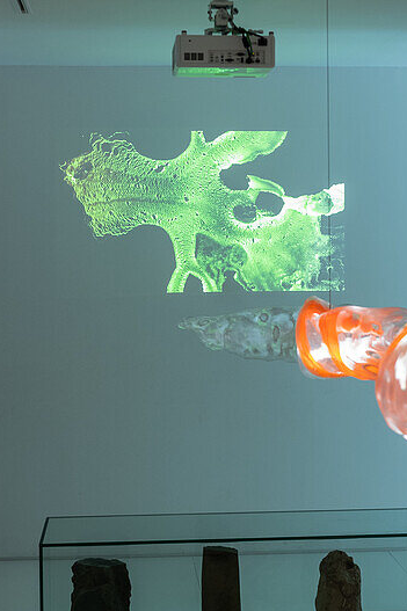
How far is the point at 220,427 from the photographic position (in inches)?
249

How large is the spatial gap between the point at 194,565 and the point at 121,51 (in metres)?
2.61

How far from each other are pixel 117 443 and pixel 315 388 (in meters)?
1.15

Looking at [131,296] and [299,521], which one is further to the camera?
[131,296]

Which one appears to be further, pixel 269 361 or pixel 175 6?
pixel 269 361

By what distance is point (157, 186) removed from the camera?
20.5ft

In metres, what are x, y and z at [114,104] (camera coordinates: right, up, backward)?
(-0.49, 1.09, -6.21)

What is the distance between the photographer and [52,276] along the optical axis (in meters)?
6.24

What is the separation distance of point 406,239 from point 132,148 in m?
1.61

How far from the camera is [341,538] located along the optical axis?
4.54 meters

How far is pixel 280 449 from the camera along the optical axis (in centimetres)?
635

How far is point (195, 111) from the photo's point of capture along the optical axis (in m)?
6.24

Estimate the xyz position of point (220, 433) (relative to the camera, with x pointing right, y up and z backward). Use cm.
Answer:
(10, -71, -632)

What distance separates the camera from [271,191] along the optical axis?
20.6ft

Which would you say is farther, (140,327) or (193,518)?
(140,327)

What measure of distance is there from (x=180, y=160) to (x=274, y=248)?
28.0 inches

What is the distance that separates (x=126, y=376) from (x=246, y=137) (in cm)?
147

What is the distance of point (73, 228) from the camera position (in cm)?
623

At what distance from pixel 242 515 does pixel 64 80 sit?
2684 millimetres

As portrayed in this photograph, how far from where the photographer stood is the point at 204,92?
624 centimetres

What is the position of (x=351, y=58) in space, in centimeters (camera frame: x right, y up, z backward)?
(79, 132, -603)
